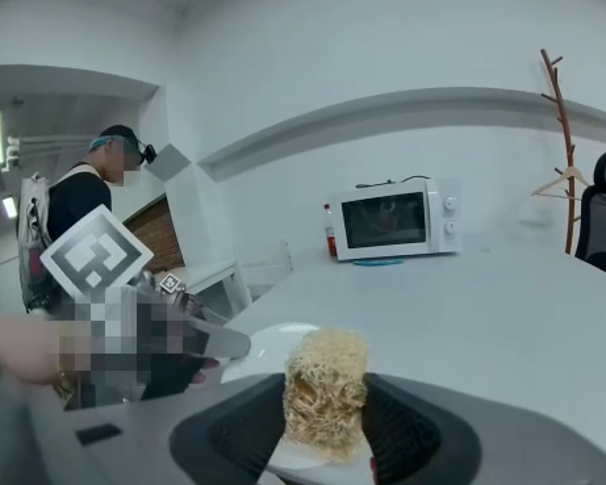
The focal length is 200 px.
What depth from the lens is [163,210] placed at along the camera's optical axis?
1.81 m

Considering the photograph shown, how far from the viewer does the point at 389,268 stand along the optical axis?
0.56 metres

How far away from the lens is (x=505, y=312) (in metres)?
0.22

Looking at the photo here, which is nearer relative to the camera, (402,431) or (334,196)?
(402,431)

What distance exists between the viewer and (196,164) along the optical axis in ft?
4.38

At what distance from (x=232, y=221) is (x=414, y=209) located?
1248mm

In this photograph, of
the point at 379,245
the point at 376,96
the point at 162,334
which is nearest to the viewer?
the point at 162,334

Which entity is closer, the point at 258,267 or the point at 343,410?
the point at 343,410

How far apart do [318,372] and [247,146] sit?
1.43 meters

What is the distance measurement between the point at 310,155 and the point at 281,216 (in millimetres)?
410

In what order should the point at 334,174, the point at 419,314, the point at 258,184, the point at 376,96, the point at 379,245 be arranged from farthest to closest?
1. the point at 258,184
2. the point at 334,174
3. the point at 376,96
4. the point at 379,245
5. the point at 419,314

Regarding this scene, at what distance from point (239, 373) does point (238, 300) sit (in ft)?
4.35

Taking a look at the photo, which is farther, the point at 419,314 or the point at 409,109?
the point at 409,109

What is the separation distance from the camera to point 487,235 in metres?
0.71

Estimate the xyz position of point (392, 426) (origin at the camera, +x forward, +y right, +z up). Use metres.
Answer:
(0.059, 0.038, -0.079)

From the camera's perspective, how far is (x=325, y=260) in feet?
2.65

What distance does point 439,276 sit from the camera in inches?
16.81

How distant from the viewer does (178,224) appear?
1494 mm

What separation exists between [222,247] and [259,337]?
4.469 ft

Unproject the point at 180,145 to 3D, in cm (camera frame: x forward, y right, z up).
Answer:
(123.2, -82.8, 68.2)

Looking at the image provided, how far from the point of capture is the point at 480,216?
0.84 meters

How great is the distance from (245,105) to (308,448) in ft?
4.75

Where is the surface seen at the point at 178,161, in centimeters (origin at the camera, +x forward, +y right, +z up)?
(130.2, -88.5, 60.1)
